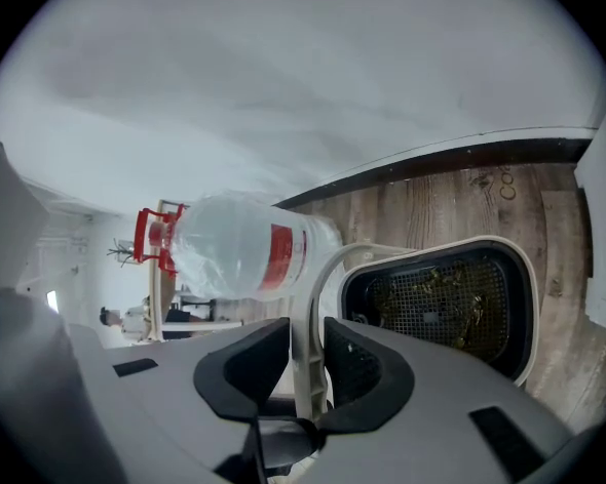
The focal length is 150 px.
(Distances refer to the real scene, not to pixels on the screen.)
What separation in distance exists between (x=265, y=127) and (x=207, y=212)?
0.664 ft

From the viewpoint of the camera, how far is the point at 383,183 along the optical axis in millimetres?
369

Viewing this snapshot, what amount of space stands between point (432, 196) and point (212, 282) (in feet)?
1.640

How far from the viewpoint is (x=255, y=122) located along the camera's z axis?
0.788ft

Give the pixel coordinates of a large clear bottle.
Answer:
(234, 244)

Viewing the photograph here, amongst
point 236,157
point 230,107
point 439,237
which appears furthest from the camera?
point 236,157

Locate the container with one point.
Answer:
[450, 246]

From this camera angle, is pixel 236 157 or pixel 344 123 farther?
pixel 236 157

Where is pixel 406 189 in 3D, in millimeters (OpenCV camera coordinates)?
(245, -125, 321)

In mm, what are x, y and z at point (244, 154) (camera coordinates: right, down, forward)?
(-143, -219, 342)

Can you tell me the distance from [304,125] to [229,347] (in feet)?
1.061

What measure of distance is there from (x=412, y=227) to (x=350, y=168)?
204mm

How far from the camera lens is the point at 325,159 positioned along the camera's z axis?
34.6 cm

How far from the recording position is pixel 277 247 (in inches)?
13.64

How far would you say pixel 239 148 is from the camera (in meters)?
0.317

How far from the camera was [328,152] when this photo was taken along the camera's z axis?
0.317m

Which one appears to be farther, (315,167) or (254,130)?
(315,167)

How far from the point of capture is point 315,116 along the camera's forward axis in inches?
8.67

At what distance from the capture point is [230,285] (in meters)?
0.303
